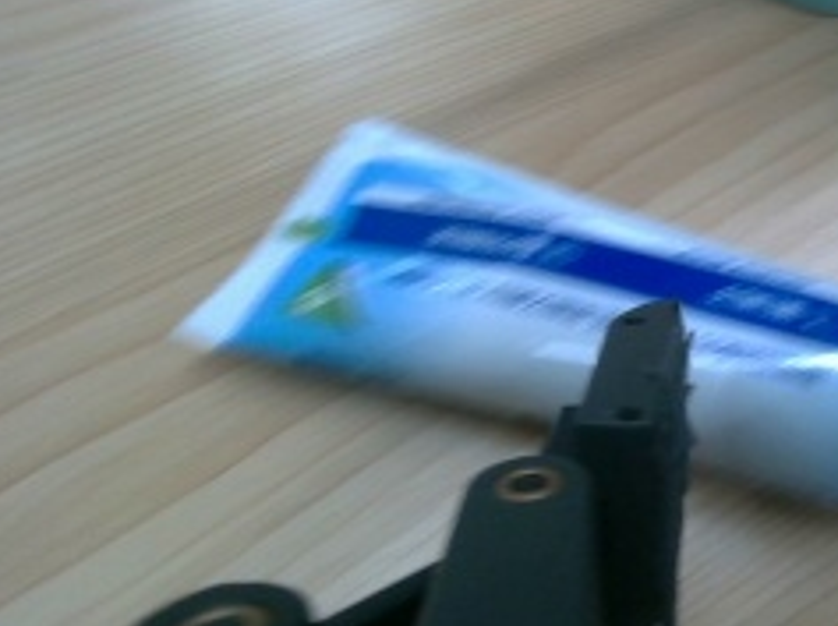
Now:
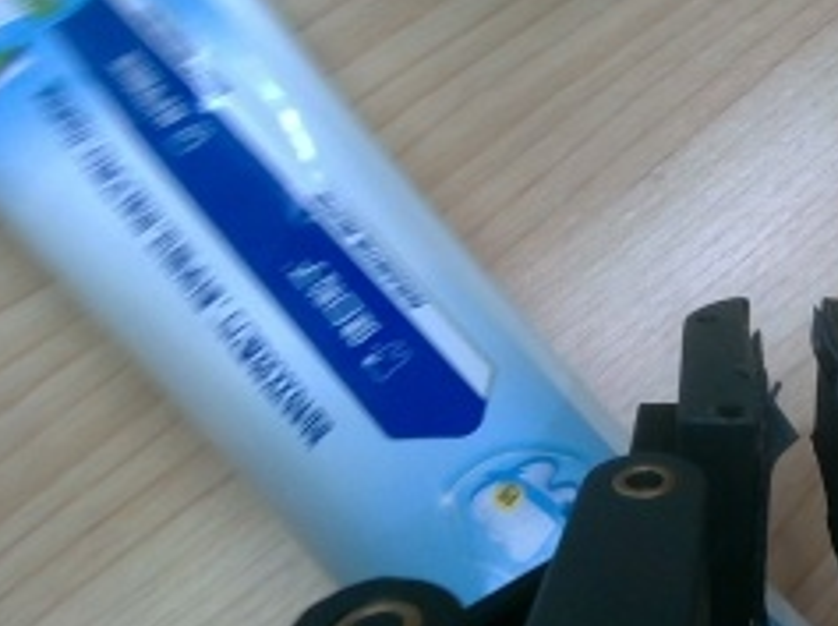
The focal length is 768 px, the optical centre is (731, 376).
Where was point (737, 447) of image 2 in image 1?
on the gripper
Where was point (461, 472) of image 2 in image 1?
moved
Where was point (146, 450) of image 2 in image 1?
hidden
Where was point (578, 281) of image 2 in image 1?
out of view
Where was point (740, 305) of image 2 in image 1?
on the gripper
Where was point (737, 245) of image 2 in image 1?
out of view
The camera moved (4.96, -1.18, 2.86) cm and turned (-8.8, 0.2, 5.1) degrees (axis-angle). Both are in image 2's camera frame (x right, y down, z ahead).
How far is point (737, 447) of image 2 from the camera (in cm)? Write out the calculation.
In image 1: it moves with the camera, so can't triangulate
Estimated depth ≈ 8.1 cm
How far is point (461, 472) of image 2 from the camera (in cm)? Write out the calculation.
In image 1: it moved, so can't triangulate
Estimated depth ≈ 10.1 cm
